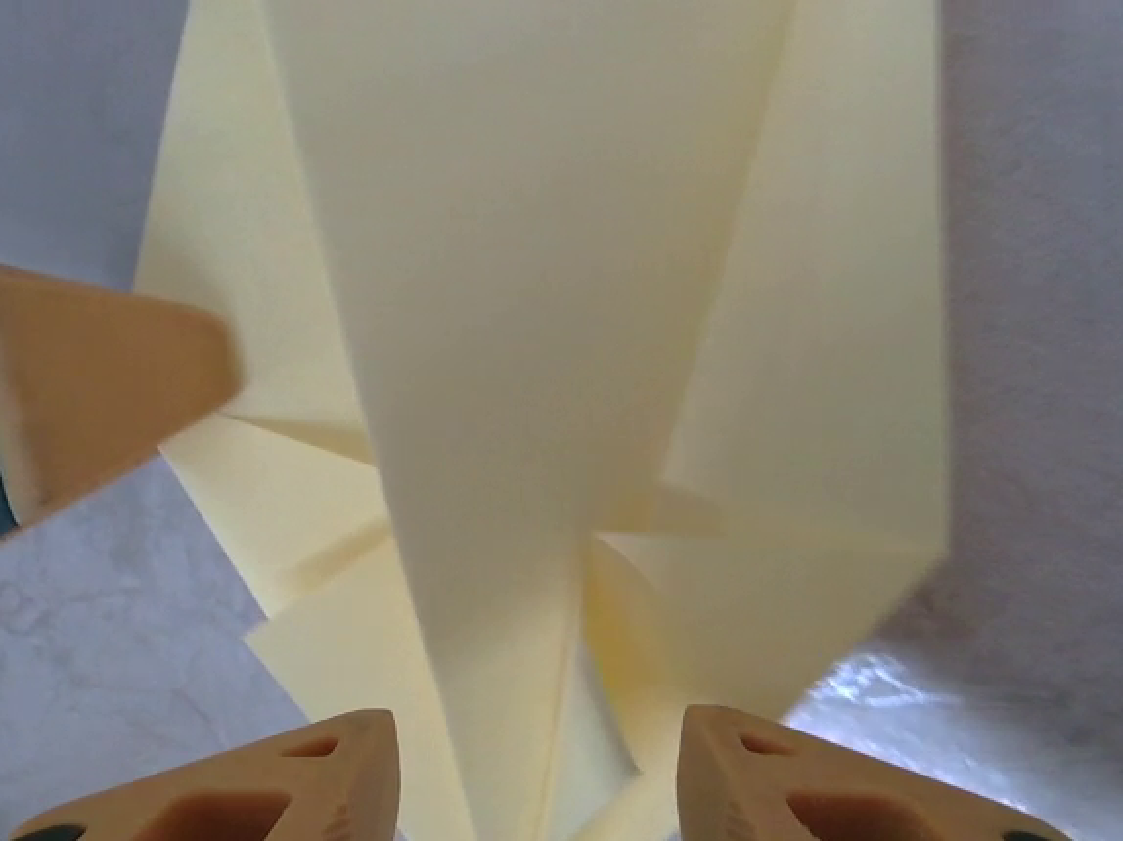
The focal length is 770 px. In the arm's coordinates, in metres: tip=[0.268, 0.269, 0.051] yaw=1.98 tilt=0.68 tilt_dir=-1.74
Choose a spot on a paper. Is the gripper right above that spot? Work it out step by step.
Paper: at (599, 259)
Going straight down, the gripper lands at: (645, 671)
Gap right in the image ≈ -0.009 m
Gap up in the image ≈ 0.062 m
Image right, in the arm's axes = (cos(yaw), sin(yaw)) = (cos(1.98), sin(1.98)) = (-0.398, 0.917)
Image up, in the arm's axes = (-sin(yaw), cos(yaw)) = (-0.917, -0.398)
Move = gap right × image right + gap up × image up = -0.009 × (-0.398, 0.917) + 0.062 × (-0.917, -0.398) = (-0.053, -0.033) m
Target = tip + move = (0.268, 0.269) + (-0.053, -0.033) = (0.215, 0.236) m
Distance to move = √((-0.053)² + (-0.033)²) = 0.062 m
Lined up (within 0.02 m)? 0.062 ≥ 0.02, so no
